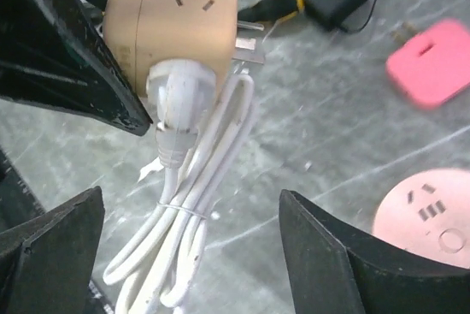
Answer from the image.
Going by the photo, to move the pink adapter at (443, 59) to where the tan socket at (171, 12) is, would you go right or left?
Left.
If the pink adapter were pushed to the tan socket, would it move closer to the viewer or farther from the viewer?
Closer.
